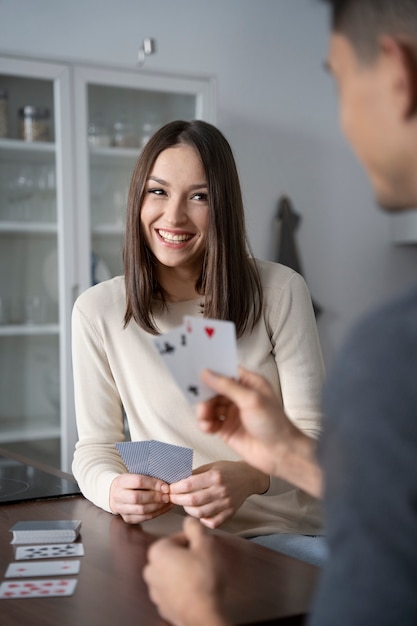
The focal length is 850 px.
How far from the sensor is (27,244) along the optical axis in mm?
3777

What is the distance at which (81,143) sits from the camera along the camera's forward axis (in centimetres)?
370

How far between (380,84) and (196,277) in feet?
4.27

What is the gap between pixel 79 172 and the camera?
12.1 feet

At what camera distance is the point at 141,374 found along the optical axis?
1.95 meters

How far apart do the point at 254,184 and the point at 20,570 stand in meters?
3.43

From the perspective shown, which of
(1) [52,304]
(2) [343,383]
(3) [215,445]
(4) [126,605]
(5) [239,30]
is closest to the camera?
(2) [343,383]

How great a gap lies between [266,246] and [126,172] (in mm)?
965

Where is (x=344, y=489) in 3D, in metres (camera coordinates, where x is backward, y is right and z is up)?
(-0.69, 0.11, -0.14)

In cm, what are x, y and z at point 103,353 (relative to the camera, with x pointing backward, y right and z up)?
(-198, -25, -9)

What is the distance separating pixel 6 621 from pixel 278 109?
3.84m

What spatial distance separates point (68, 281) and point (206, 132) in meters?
1.75

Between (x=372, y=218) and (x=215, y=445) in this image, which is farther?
(x=372, y=218)

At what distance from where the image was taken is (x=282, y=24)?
4574mm

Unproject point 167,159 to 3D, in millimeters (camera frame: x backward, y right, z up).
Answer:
(-1991, -96, 361)

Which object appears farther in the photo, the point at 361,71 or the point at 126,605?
the point at 126,605

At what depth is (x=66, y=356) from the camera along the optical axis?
3.67 meters

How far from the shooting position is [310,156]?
4688mm

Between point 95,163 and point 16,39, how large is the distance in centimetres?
70

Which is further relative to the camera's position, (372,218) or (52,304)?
(372,218)

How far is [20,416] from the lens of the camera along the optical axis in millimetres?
3781

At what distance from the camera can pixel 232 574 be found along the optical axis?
1.24 meters

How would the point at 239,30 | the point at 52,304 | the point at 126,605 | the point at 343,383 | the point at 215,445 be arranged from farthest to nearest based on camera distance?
the point at 239,30 > the point at 52,304 > the point at 215,445 > the point at 126,605 > the point at 343,383
